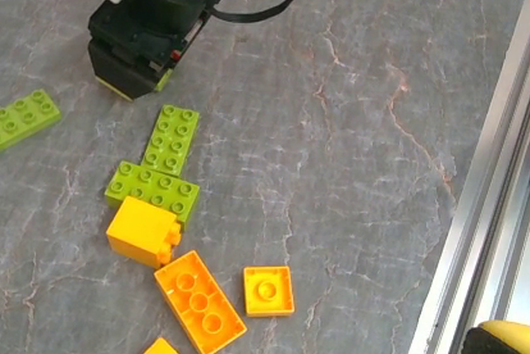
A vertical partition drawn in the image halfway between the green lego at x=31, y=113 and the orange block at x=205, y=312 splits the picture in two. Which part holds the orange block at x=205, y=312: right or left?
right
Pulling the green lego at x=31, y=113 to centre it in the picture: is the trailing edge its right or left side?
left
